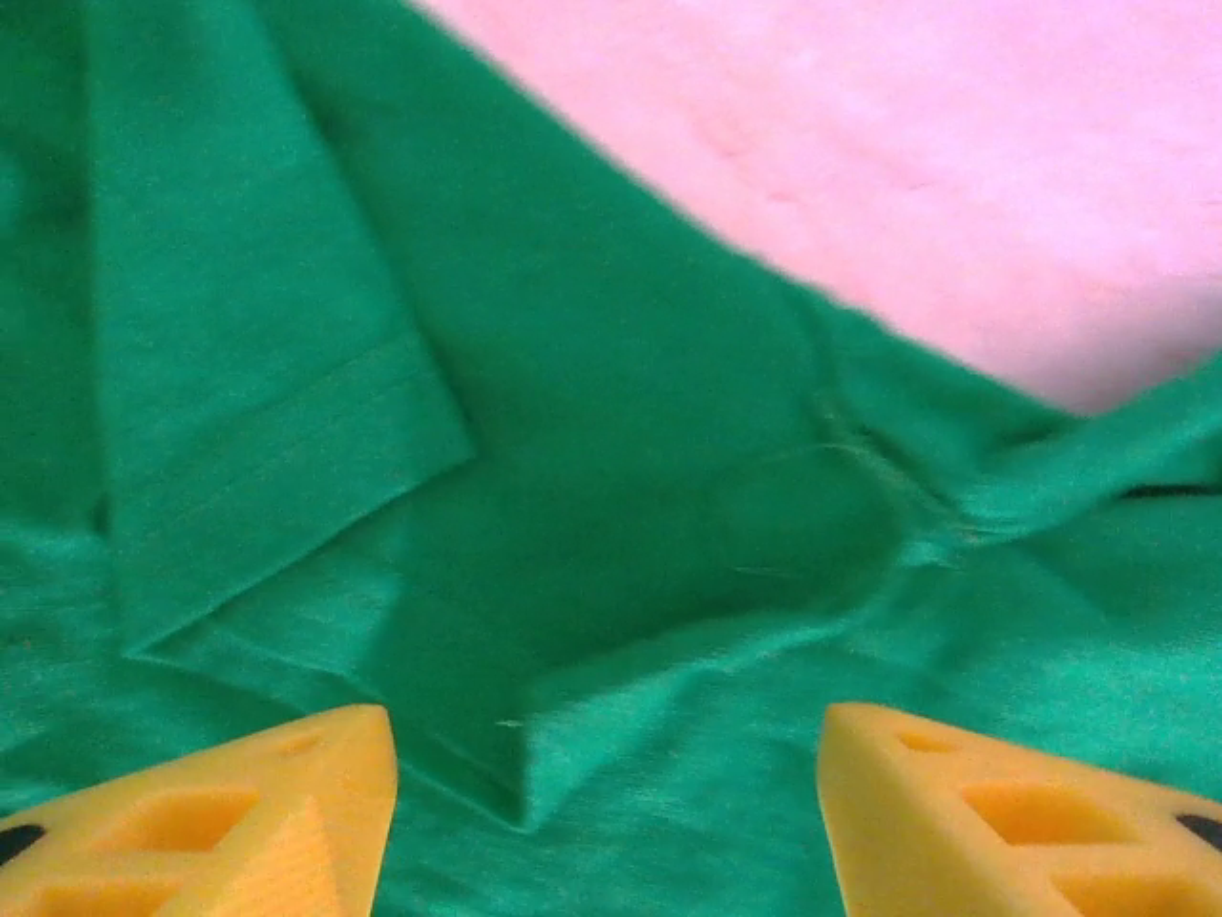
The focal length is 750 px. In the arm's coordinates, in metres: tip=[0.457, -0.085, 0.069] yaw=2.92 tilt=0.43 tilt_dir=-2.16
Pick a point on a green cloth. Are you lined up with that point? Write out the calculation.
Green cloth: pixel (396, 411)
Going straight down, the gripper lands at: (567, 648)
Offset right in the picture ~ -0.029 m
Offset up in the picture ~ 0.042 m
Picture right, in the arm's axes = (cos(yaw), sin(yaw)) = (cos(2.92), sin(2.92)) = (-0.976, 0.220)
Picture up, in the arm's axes = (-sin(yaw), cos(yaw)) = (-0.220, -0.976)
Move = offset right * picture right + offset up * picture up = -0.029 * (-0.976, 0.220) + 0.042 * (-0.220, -0.976) = (0.019, -0.047) m
Goal = tip + move = (0.457, -0.085) + (0.019, -0.047) = (0.476, -0.132) m
Distance to move = sqrt(0.019**2 + (-0.047)**2) = 0.051 m
Lined up (within 0.02 m)? 0.051 >= 0.02, so no
